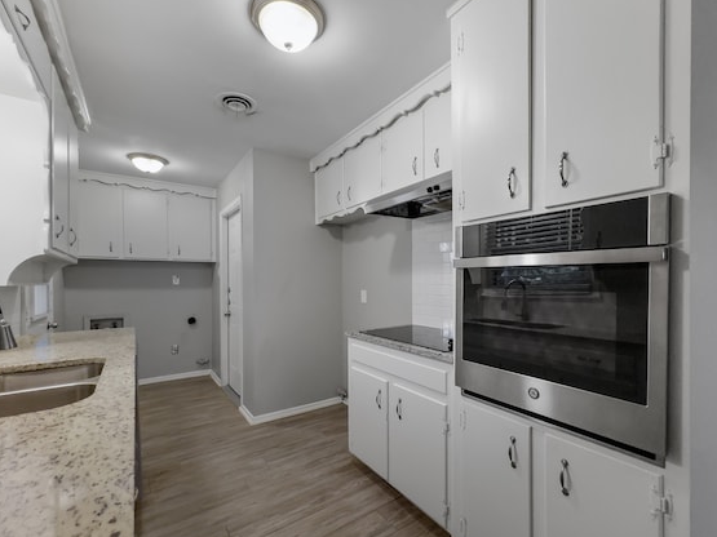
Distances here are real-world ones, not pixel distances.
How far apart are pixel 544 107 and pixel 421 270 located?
1.54 m

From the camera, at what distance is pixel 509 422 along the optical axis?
1305 mm

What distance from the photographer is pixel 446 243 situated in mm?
2451

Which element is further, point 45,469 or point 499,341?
point 499,341

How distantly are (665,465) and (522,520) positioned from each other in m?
0.56

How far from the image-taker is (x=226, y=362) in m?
4.00

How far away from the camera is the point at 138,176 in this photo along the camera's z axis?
3.95 meters

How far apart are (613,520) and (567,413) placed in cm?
33

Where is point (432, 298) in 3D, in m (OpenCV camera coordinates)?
(0.55, 0.23, 2.56)

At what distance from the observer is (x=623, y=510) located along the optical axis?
1.01 m

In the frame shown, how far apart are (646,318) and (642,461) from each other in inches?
16.8

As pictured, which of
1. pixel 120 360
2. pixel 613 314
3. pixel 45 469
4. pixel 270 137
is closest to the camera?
pixel 45 469

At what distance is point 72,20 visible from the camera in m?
1.62

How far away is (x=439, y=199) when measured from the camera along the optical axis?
85.8 inches

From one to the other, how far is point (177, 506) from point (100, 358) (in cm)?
98

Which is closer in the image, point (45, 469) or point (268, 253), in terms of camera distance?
point (45, 469)

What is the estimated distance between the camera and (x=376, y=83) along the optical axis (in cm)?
215

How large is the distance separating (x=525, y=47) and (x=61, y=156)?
2.33m

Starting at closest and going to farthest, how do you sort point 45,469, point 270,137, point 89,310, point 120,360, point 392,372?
point 45,469
point 120,360
point 392,372
point 270,137
point 89,310

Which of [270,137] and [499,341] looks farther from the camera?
[270,137]

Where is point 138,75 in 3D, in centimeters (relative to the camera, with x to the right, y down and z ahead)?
(-129, -113, 205)

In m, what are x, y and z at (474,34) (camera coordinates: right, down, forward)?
(0.49, -0.98, 1.48)

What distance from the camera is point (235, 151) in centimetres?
322
